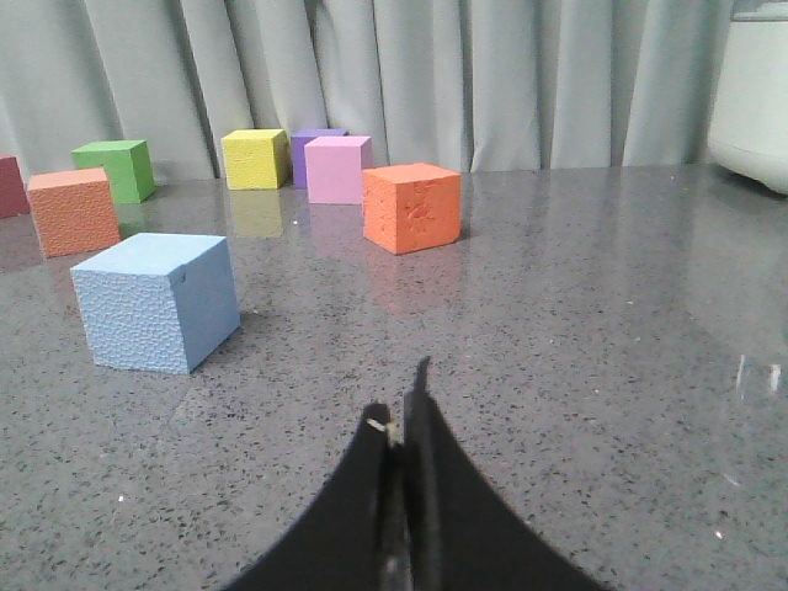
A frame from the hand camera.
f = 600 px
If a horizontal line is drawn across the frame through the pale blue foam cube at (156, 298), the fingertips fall below it.
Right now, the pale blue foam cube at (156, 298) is 23.8 cm from the gripper tips.
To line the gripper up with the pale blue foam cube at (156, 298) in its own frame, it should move 12.6 cm to the left and 4.9 cm down.
